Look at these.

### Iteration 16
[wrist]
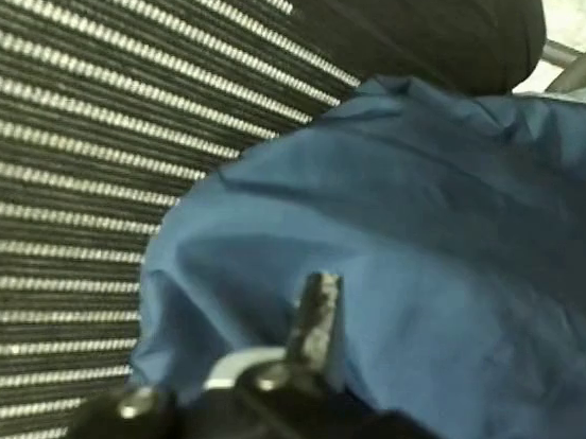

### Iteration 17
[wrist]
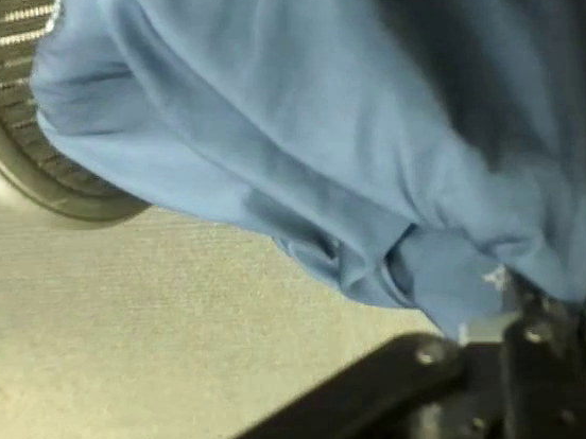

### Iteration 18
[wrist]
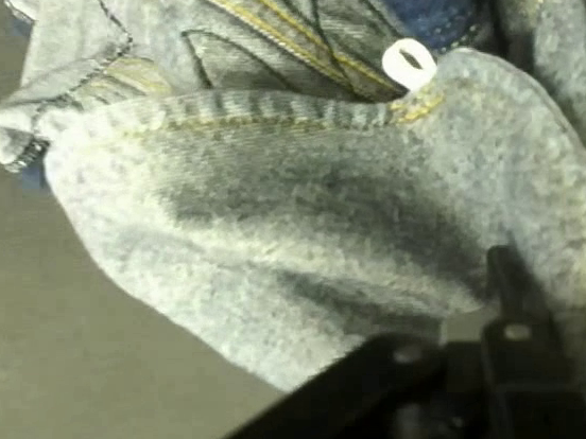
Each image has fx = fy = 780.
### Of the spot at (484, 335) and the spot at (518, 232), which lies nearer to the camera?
spot at (484, 335)

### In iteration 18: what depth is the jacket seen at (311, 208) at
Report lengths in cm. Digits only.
16.7

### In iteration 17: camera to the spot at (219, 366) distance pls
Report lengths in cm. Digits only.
175.4

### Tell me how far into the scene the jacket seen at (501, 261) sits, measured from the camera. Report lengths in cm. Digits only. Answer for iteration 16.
23.8

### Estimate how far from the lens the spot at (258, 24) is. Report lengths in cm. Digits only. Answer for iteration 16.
24.6

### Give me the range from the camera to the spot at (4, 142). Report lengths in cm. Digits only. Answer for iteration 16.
21.0

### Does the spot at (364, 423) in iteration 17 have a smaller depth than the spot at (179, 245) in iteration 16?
Yes.

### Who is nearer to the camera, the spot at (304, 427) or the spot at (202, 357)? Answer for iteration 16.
spot at (304, 427)

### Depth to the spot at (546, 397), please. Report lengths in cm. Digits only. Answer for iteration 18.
10.0

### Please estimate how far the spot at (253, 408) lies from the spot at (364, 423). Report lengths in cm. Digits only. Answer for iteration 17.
174.8

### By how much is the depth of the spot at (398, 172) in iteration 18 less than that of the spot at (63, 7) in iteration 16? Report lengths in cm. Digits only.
3.7

